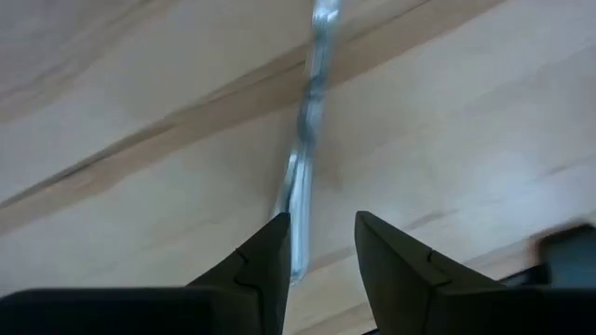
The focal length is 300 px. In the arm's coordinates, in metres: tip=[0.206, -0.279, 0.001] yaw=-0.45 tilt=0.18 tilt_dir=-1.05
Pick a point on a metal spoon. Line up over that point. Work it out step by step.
Metal spoon: at (305, 140)
Spot straight below the gripper: (318, 199)
Gap right in the image ≈ -0.005 m
Gap up in the image ≈ 0.027 m
Image right, in the arm's axes = (cos(yaw), sin(yaw)) = (cos(-0.45), sin(-0.45)) = (0.900, -0.435)
Image up, in the arm's axes = (-sin(yaw), cos(yaw)) = (0.435, 0.900)
Move = gap right · image right + gap up · image up = -0.005 · (0.900, -0.435) + 0.027 · (0.435, 0.900) = (0.007, 0.026) m
New position = tip + move = (0.206, -0.279) + (0.007, 0.026) = (0.213, -0.253) m
Length of the move = √(0.007² + 0.026²) = 0.027 m
Lined up already (within 0.02 m)? 0.027 ≥ 0.02, so no
